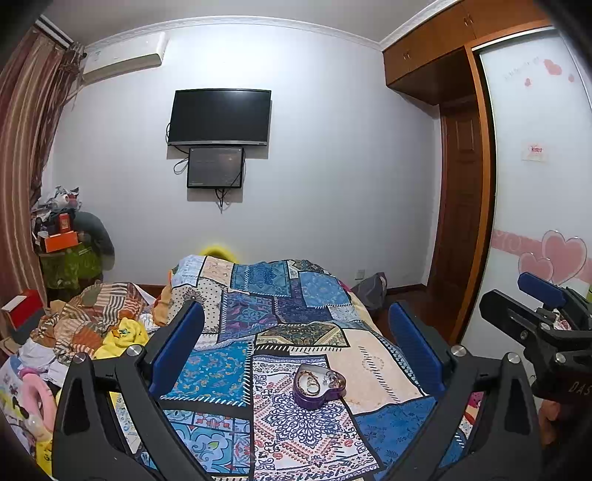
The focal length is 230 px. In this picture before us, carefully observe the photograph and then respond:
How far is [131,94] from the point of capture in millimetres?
1183

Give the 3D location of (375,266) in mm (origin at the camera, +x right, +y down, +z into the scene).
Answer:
(731, 260, 2007)

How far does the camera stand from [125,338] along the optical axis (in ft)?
1.643

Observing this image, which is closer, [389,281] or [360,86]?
[360,86]

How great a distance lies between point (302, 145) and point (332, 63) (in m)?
0.856

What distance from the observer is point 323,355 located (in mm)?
476

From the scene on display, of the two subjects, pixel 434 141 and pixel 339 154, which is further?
pixel 434 141

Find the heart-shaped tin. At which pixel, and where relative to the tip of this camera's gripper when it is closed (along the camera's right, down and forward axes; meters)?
[319, 386], offset (0.042, 0.240, 0.227)

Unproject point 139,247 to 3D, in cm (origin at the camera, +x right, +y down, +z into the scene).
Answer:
(-122.2, 6.9, 146.4)

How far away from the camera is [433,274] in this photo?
2.030 meters

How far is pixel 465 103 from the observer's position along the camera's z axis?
1.411m

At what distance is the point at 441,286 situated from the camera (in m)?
1.892

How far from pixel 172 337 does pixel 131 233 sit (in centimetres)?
181.9

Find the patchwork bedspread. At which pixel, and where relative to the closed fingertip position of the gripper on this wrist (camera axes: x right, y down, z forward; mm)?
(236,370), offset (-126, 244, 279)

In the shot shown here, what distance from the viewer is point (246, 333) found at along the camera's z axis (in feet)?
2.007

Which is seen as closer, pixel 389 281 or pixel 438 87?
pixel 438 87

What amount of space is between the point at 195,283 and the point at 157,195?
1036 mm

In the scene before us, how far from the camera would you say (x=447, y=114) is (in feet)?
5.532

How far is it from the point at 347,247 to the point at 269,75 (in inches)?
61.42
